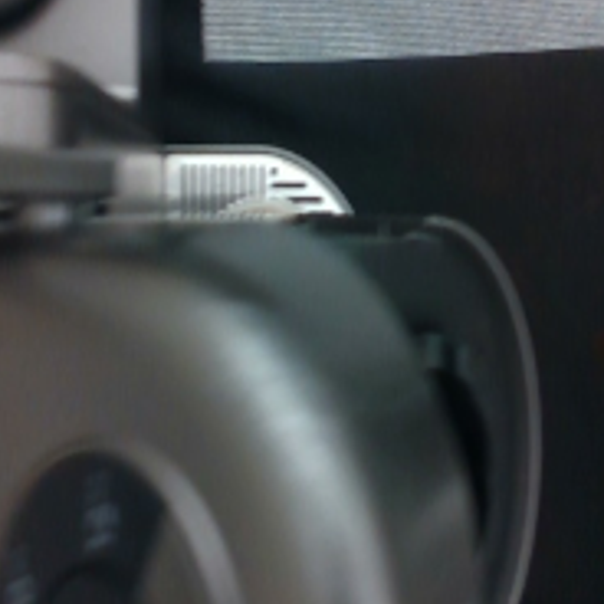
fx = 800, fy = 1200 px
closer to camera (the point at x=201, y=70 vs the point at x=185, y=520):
The point at x=185, y=520
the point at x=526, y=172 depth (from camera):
50.4 centimeters
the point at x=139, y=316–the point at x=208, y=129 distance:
35.5 centimeters
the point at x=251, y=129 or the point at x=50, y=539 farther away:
The point at x=251, y=129
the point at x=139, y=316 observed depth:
14.1 centimeters
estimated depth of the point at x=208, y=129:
48.7 centimeters
